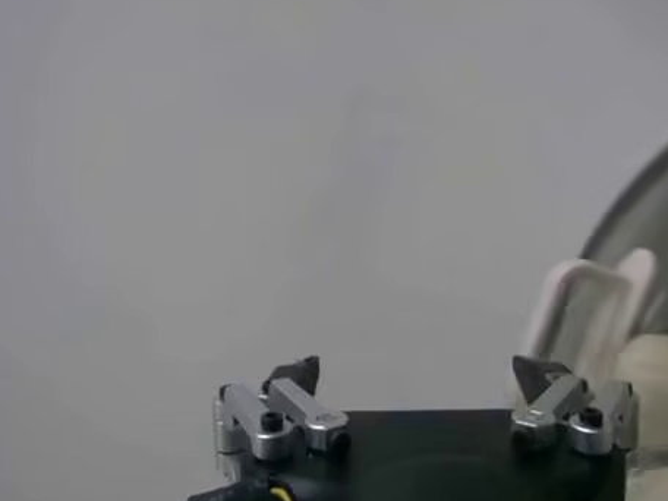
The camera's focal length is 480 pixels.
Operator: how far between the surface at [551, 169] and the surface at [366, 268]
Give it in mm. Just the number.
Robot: 255
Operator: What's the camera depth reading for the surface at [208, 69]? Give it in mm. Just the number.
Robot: 605
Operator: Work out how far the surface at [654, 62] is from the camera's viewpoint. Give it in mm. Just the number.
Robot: 551
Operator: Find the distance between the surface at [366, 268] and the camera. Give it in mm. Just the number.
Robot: 579
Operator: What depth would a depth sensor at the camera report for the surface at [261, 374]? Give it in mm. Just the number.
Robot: 591
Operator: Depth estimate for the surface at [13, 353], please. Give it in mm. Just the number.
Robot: 632
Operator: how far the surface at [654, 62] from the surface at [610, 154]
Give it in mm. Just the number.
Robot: 131
